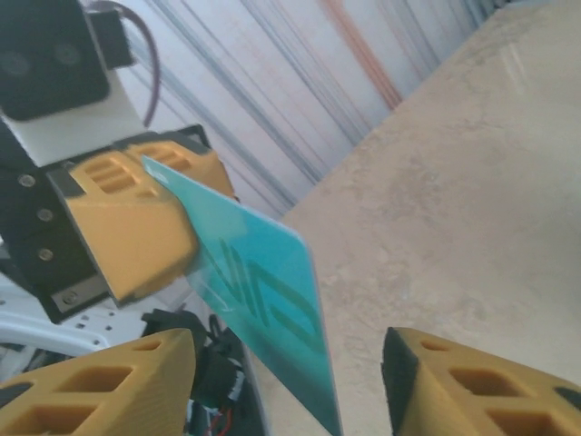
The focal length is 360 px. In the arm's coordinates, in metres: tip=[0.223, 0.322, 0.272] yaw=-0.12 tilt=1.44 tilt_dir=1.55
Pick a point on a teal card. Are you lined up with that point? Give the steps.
Teal card: at (264, 301)
Spot straight below the gripper: (291, 344)
Gap right in the image ≈ 0.008 m (measured parallel to the ground, though from here the point appears left of the landing spot)
Gap up in the image ≈ -0.003 m
Image right, in the arm's axes = (cos(yaw), sin(yaw)) = (cos(-0.12), sin(-0.12)) = (0.993, -0.120)
Image up, in the arm's axes = (-sin(yaw), cos(yaw)) = (0.120, 0.993)
Move = gap right · image right + gap up · image up = 0.008 · (0.993, -0.120) + (-0.003) · (0.120, 0.993) = (0.008, -0.004) m
Target = tip + move = (0.223, 0.322) + (0.008, -0.004) = (0.231, 0.318) m
Length of the move = √(0.008² + (-0.004)²) = 0.009 m
Lined up (within 0.02 m)? 0.009 < 0.02, so yes
